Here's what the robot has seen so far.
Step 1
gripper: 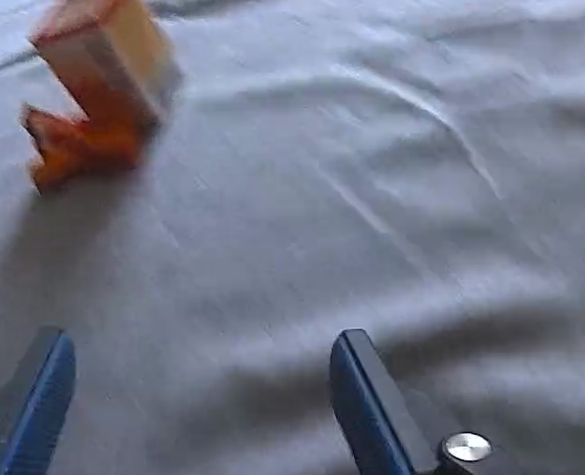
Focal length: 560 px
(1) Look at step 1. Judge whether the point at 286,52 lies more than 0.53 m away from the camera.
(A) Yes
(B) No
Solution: (B) No
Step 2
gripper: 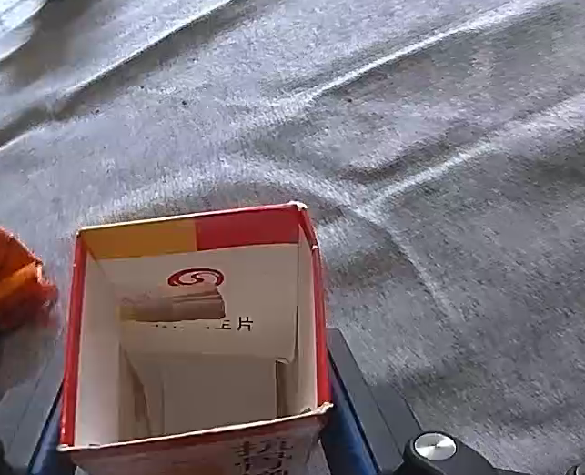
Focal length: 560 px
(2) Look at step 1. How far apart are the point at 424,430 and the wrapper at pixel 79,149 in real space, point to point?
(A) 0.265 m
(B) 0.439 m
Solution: (A) 0.265 m
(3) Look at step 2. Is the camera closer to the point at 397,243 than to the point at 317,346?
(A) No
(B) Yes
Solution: (A) No
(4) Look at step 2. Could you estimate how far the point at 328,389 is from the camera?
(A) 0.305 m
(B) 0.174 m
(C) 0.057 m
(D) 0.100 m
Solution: (D) 0.100 m
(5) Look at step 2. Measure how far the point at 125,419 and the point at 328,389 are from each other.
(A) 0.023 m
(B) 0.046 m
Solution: (B) 0.046 m
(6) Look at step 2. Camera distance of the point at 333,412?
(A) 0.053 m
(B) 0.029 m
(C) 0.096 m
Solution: (C) 0.096 m
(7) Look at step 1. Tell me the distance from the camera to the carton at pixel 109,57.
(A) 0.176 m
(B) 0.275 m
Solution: (B) 0.275 m
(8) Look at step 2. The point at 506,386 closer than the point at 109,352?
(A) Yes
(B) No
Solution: (B) No
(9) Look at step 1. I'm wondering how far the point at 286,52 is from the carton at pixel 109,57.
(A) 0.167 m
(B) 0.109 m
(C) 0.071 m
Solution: (B) 0.109 m
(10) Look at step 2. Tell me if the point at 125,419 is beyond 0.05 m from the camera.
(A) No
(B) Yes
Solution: (B) Yes
